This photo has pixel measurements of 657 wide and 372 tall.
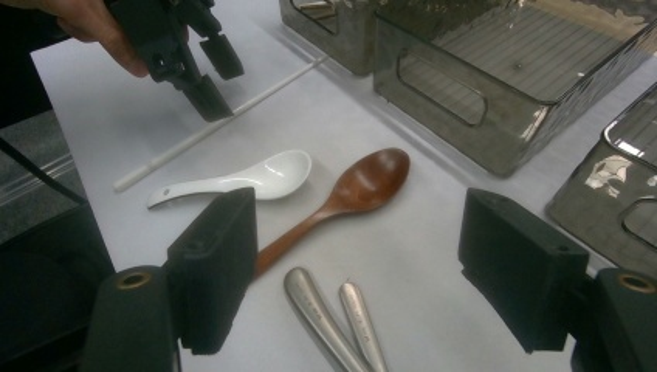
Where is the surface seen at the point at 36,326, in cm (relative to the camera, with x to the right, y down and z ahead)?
(-22.2, 10.6, 25.5)

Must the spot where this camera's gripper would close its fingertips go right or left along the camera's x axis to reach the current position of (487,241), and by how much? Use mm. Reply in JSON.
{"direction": "right", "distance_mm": 32}

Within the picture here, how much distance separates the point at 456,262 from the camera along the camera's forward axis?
0.730ft

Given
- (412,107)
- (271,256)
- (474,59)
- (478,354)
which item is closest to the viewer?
(478,354)

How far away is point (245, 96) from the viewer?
0.335 meters

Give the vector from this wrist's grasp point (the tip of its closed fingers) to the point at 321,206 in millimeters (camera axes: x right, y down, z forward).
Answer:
(-14, 8, 129)

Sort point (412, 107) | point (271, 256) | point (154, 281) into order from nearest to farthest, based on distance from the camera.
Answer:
point (154, 281), point (271, 256), point (412, 107)

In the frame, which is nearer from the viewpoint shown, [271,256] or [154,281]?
[154,281]

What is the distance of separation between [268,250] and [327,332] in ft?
0.215

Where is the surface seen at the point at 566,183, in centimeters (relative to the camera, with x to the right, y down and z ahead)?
(15.1, -0.2, 21.3)

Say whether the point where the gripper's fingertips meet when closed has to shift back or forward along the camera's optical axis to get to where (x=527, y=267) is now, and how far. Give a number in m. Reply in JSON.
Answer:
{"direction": "back", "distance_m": 0.040}

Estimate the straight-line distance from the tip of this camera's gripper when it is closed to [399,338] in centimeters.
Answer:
12.5

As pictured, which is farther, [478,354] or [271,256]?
[271,256]

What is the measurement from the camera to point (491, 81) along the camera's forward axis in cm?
21.2

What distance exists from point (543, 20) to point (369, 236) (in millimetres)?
332

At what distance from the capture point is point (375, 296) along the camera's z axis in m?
0.214

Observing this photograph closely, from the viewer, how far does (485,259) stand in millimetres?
87

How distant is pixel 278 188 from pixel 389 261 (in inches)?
3.80

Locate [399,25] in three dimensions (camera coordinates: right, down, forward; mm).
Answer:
(53, -121, 252)

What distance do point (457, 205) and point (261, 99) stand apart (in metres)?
0.207

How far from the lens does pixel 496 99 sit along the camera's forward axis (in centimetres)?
21.7

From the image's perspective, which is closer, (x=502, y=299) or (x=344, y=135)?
(x=502, y=299)

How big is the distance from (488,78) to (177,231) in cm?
24.1

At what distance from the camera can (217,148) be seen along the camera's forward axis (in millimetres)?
298

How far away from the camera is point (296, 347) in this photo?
19.9 cm

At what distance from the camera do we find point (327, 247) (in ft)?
0.774

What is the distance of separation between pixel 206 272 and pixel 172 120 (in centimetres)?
29.6
